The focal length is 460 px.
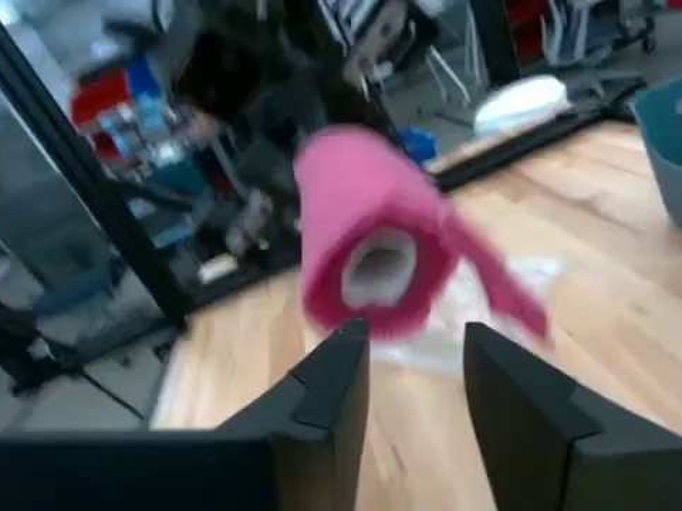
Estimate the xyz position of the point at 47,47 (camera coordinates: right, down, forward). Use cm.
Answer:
(-242.6, -172.9, 399.9)

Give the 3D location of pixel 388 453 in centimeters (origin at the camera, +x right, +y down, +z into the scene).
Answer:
(3.6, 14.6, 33.7)

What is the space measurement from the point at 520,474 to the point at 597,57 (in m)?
3.805

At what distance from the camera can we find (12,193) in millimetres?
2743

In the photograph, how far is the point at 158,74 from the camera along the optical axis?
0.243 meters

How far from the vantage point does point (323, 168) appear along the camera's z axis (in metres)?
0.163

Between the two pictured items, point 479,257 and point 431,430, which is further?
point 431,430

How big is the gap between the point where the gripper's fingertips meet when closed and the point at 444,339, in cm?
32.5

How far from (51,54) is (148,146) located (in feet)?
8.101

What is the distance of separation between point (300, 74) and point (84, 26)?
4689 millimetres

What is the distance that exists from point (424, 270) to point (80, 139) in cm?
61.6

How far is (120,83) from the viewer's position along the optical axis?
3.611 metres

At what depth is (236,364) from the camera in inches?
21.19

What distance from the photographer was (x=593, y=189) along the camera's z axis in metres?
0.530

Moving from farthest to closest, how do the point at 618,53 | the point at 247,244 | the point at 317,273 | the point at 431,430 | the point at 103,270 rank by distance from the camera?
the point at 618,53, the point at 103,270, the point at 431,430, the point at 247,244, the point at 317,273

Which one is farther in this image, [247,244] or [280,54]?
[247,244]

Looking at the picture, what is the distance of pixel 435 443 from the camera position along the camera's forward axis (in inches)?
12.83

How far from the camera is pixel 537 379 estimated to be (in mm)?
73

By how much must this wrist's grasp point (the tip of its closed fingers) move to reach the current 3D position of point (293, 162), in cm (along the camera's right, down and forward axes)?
(-4.2, -6.6, 12.7)

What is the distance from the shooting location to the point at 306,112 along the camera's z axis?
0.228 metres

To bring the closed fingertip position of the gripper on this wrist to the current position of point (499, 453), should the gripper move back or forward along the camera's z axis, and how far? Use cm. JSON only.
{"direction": "back", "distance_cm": 2.8}

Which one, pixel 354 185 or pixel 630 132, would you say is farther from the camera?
pixel 630 132

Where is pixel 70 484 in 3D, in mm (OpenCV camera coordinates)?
(-21, 18, 37)

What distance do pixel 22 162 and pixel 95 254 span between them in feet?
4.891

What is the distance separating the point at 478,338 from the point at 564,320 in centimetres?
32.4

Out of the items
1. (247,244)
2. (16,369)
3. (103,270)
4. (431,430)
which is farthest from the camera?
(103,270)

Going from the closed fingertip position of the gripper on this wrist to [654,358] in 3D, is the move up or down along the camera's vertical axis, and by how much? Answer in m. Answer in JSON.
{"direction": "down", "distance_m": 0.053}
